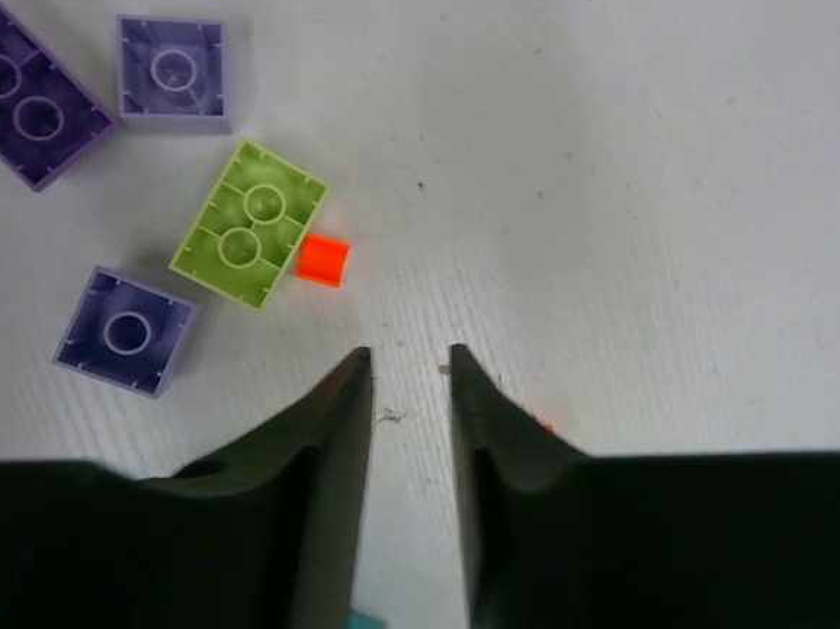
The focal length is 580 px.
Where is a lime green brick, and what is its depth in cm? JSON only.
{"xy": [259, 211], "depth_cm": 18.5}
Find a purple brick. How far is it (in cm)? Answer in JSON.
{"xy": [29, 112], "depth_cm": 17.0}
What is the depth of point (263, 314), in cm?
20.3
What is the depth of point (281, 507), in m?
0.06
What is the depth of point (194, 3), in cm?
19.8
